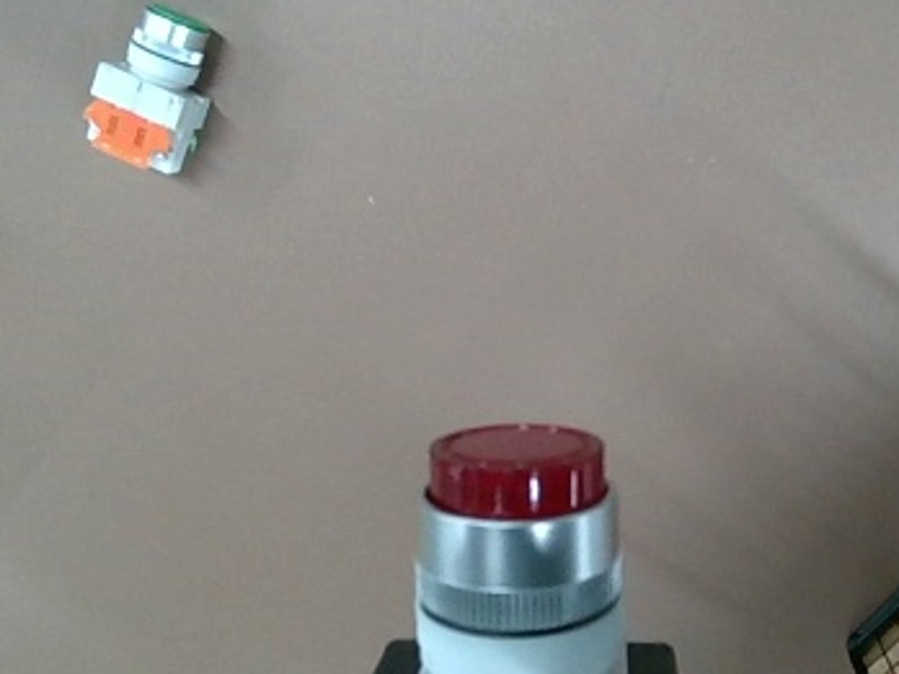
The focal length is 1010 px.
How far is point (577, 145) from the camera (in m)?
0.43
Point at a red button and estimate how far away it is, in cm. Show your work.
Pixel: (520, 473)
Opposite edges: (432, 472), (603, 472)
Apparent size = 603 − 432 = 171 px
Physical size ≈ 2.3 cm
Distance = focal length × physical size / apparent size = 1010 × 2.3 / 171 = 13.6 cm
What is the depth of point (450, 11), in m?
0.42
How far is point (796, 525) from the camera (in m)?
0.48
